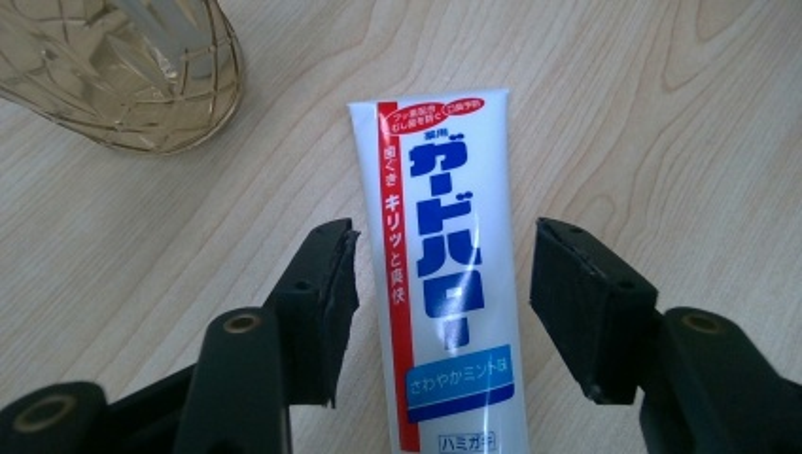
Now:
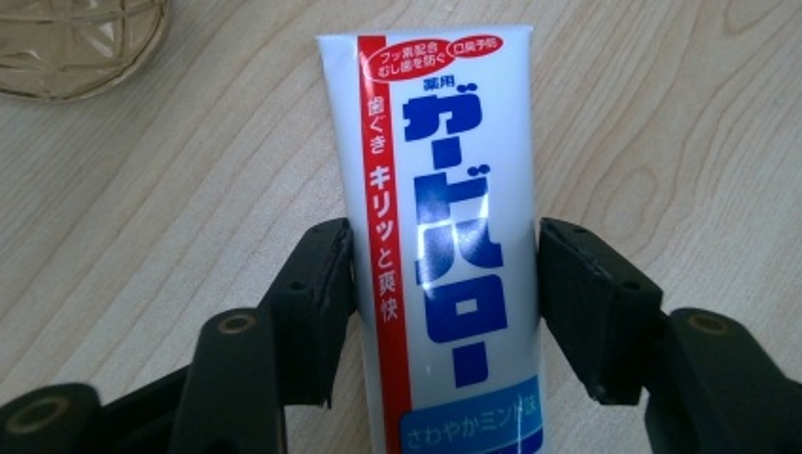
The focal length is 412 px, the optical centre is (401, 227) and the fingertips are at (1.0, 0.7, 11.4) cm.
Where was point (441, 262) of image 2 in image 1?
[436, 261]
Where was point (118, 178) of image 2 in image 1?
[201, 208]
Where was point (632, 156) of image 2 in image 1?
[594, 185]
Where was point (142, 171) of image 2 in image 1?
[219, 203]
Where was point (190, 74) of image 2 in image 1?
[255, 132]
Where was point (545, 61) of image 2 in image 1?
[521, 115]
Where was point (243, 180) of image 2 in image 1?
[292, 208]
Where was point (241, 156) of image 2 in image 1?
[291, 190]
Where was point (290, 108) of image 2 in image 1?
[328, 155]
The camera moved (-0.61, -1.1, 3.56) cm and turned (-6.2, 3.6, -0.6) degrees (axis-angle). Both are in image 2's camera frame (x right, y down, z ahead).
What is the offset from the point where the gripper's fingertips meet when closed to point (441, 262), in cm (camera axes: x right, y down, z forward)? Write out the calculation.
In image 1: (436, 261)
Lens distortion: small
Corrected for the turn = (436, 261) rotated by (6.2, -3.6, 0.6) degrees = (410, 217)
Parallax in y = 217 - 262 = -45 px
Pixels from centre = 217 - 227 = -10 px
Depth = (focal length × move down - pixels from centre × move ahead) / parallax = (412 × (-1.1) - (-10) × 3.56) / (-45) = (-453.2 - (-35.6)) / (-45) = -417.6 / (-45) = 9.3 cm
Right of the camera = (x - centre x) × depth / focal length = (441 - 401) × 9.3 / 412 = 0.9 cm
Down from the camera = (y - centre y) × depth / focal length = (262 - 227) × 9.3 / 412 = 0.8 cm
From the fingertips = (right, down, depth) - fingertips = (0.9, 0.8, 9.3) - (1.0, 0.7, 11.4) = (-0.1, 0.1, -2.1) cm
Is that point where the fingertips would close? yes
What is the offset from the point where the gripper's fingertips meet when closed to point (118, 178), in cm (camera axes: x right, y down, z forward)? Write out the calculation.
In image 1: (201, 208)
Lens distortion: small
Corrected for the turn = (201, 208) rotated by (6.2, -3.6, 0.6) degrees = (166, 159)
Parallax in x = 166 - 118 = 48 px
Pixels from centre = 166 - 401 = -235 px
Depth = (focal length × move right - pixels from centre × move ahead) / parallax = (412 × (-0.61) - (-235) × 3.56) / 48 = (-251.32 - (-836.6)) / 48 = 585.28 / 48 = 12.2 cm
Right of the camera = (x - centre x) × depth / focal length = (118 - 401) × 12.2 / 412 = -8.4 cm
Down from the camera = (y - centre y) × depth / focal length = (178 - 227) × 12.2 / 412 = -1.5 cm
From the fingertips = (right, down, depth) - fingertips = (-8.4, -1.5, 12.2) - (1.0, 0.7, 11.4) = (-9.4, -2.2, 0.8) cm
Is that point where the fingertips would close? no
